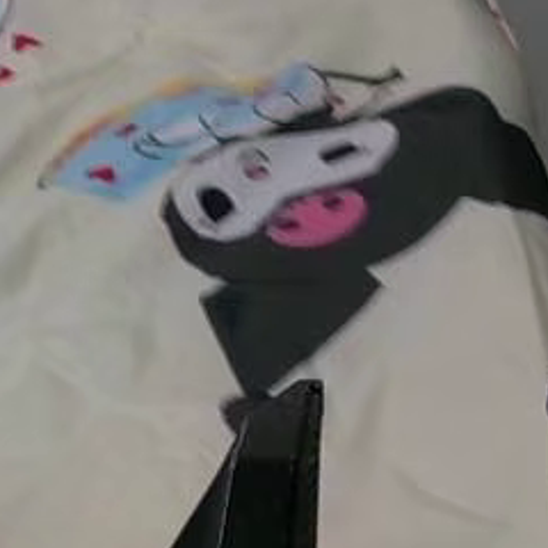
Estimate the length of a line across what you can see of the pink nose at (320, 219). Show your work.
True span ≈ 4.2 cm
Opposite edges: (269, 234), (365, 206)
Apparent span = sqrt((365 - 269)^2 + (234 - 206)^2) = 100 px
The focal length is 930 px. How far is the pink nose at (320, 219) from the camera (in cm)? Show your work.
Depth = focal length * true span / apparent span = 930 * 4.2 / 100 = 39.1 cm
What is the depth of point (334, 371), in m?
0.31
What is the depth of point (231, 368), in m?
0.32
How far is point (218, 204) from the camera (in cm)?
42.0
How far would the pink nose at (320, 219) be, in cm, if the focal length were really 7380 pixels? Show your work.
Depth = focal length * true span / apparent span = 7380 * 4.2 / 100 = 310.0 cm
